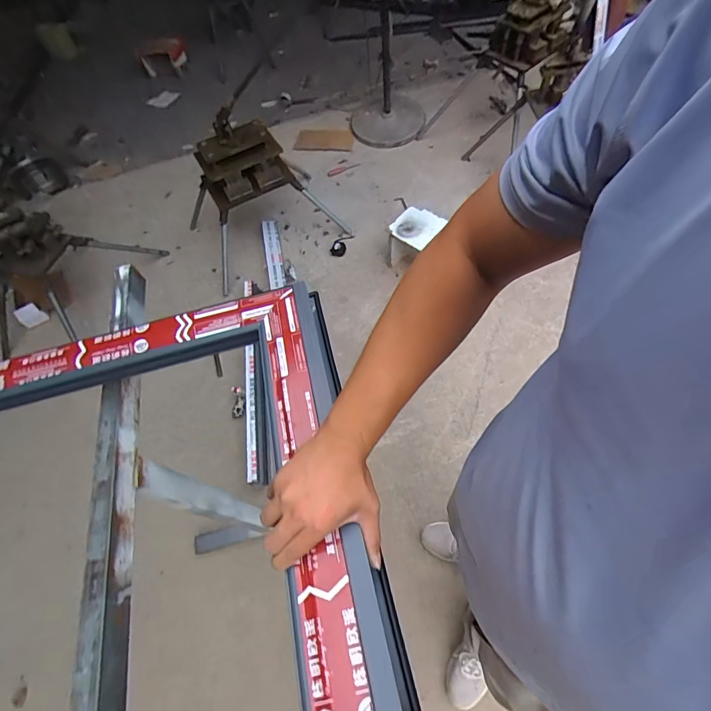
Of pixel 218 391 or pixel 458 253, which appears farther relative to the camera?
pixel 218 391

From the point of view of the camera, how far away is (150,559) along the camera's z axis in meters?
1.289

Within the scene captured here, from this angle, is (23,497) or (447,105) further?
(447,105)

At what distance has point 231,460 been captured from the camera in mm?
1409

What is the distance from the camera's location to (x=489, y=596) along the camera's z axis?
14.22 inches

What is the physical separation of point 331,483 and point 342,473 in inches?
0.60

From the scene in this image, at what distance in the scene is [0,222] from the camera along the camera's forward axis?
4.653 ft

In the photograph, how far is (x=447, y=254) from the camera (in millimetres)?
380

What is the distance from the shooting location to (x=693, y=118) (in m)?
0.165

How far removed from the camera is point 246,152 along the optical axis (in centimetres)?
155.2

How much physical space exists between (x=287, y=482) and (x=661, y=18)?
16.59 inches

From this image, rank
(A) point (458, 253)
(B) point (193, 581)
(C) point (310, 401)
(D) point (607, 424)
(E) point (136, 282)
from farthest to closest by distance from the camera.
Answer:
(B) point (193, 581)
(E) point (136, 282)
(C) point (310, 401)
(A) point (458, 253)
(D) point (607, 424)

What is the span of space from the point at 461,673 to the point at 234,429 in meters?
1.047

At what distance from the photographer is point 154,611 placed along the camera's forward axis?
1262mm

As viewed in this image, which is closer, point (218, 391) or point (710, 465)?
point (710, 465)

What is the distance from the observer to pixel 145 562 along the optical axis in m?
1.287

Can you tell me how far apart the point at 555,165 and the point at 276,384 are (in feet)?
1.328

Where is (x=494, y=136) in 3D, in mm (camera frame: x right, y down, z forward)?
(715, -1129, 2040)

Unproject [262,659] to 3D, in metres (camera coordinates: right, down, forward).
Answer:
(-0.287, 0.944, 1.229)

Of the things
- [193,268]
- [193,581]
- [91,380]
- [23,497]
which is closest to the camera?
[91,380]

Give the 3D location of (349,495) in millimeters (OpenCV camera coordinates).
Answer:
(-6, 142, 403)

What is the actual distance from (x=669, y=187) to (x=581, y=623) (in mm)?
229

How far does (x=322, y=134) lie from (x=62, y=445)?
2006mm
